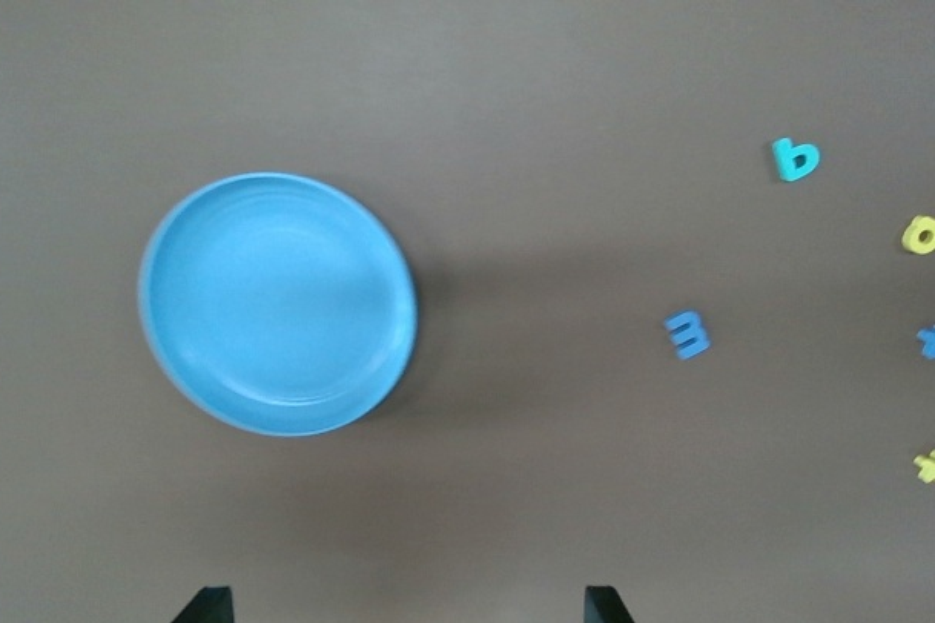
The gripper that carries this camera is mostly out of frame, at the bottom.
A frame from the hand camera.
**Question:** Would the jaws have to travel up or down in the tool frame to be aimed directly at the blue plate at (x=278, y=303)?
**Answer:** up

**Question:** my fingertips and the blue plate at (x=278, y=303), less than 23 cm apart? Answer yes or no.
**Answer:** no

